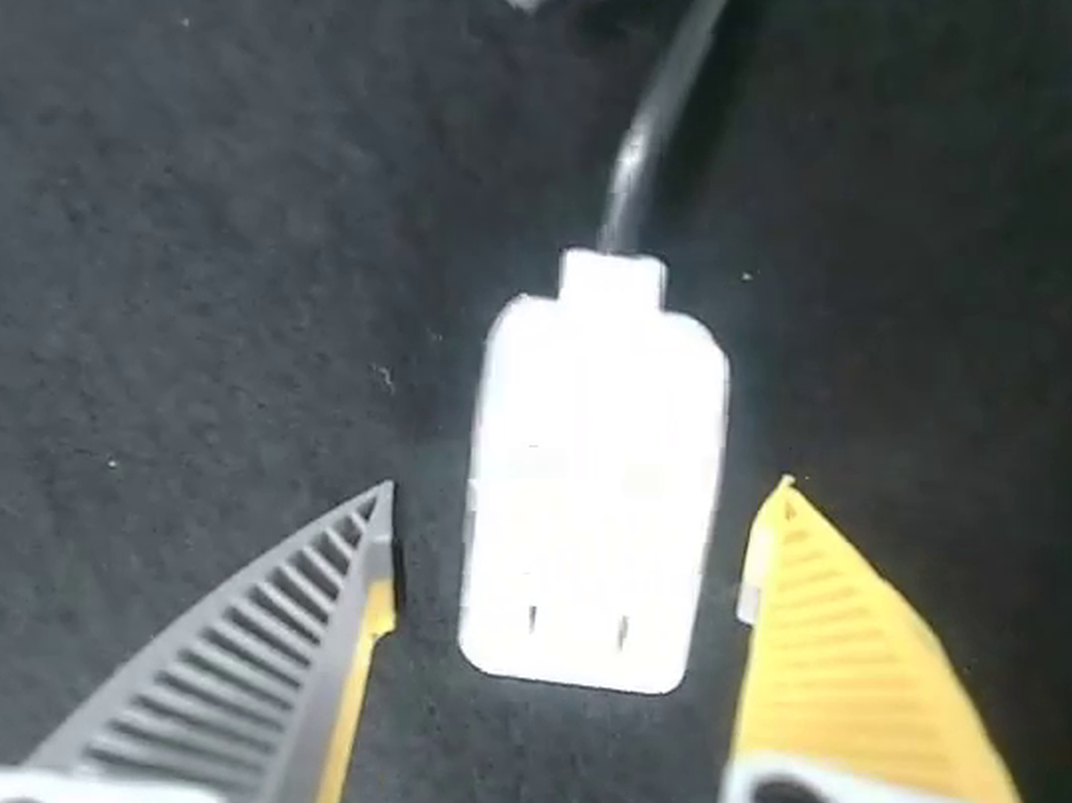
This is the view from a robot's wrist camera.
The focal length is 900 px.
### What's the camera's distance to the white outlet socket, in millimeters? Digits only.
114

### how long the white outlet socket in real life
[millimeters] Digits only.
57

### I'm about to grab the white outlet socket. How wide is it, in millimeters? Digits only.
31

